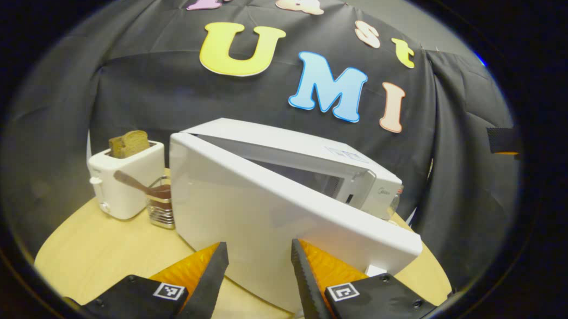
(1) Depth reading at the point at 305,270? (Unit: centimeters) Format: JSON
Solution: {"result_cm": 9}
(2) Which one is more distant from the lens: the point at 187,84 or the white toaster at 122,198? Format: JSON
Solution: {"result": "point at 187,84"}
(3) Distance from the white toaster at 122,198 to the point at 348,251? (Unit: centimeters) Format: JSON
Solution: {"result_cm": 45}
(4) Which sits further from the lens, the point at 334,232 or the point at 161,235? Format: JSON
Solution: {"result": "point at 161,235"}
